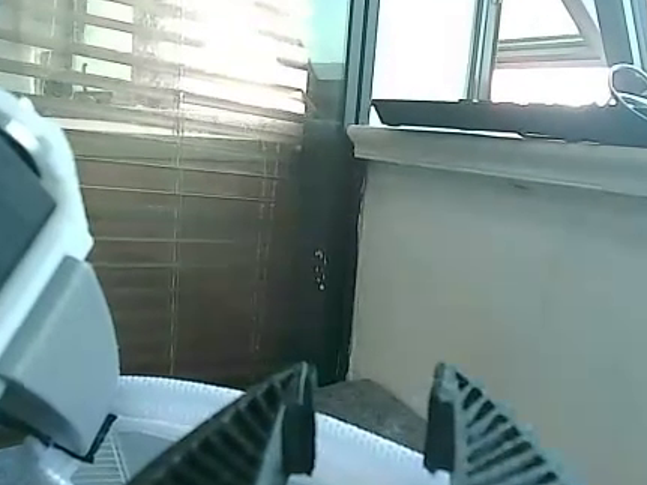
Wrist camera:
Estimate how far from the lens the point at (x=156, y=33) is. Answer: Approximately 61 centimeters.
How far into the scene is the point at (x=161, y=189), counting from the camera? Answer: The point at (x=161, y=189) sits about 64 centimeters away.
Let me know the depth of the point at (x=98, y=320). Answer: The depth is 13 centimeters.
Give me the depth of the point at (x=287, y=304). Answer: Estimated at 71 centimeters.
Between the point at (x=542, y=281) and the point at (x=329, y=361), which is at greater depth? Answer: The point at (x=329, y=361) is further.
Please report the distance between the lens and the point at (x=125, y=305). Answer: 64 centimeters or so.
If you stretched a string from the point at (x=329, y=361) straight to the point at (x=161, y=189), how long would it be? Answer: I get 25 centimeters.
